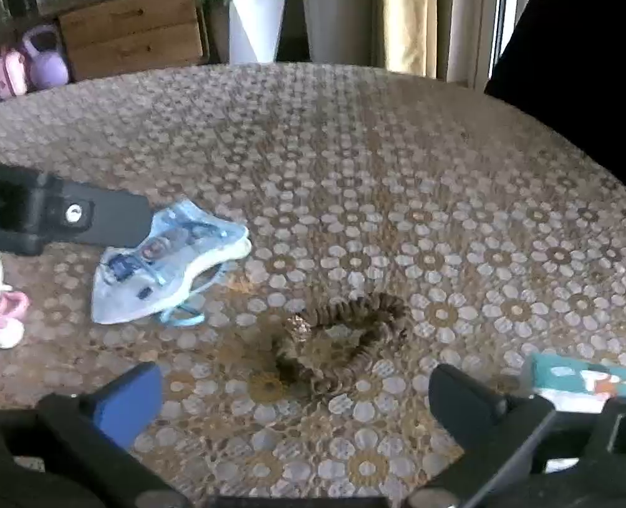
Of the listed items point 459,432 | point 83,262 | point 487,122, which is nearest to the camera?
point 459,432

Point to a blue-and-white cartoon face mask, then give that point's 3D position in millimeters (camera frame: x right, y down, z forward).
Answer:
[164,265], at (-93, 7, 283)

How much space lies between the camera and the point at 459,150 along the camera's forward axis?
15.52 inches

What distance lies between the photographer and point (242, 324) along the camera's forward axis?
262 mm

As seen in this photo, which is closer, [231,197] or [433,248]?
[433,248]

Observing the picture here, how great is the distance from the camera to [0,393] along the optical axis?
22.4 cm

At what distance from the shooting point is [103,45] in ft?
4.713

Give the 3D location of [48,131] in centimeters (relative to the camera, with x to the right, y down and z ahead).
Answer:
(-32.1, -15.2, 48.6)

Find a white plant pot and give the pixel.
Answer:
[256, 22]

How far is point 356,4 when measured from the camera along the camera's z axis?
1.472m

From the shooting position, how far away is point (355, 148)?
1.317 ft

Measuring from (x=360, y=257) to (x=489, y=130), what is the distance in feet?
0.745

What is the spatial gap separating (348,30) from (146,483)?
1.726 m

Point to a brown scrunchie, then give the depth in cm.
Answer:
(340, 334), 24.8 cm

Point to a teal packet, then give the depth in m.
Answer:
(614, 385), 0.187 m

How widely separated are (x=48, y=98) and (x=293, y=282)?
533mm

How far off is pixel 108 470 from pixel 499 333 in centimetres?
23.0

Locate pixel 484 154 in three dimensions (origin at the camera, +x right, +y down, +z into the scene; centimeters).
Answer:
(15.4, -9.0, 39.0)

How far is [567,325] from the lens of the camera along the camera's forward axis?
24.5 centimetres

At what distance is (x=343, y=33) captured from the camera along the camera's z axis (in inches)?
61.84

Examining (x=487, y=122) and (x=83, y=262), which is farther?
(x=487, y=122)

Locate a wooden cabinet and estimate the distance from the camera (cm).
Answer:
(134, 29), 143.3 cm
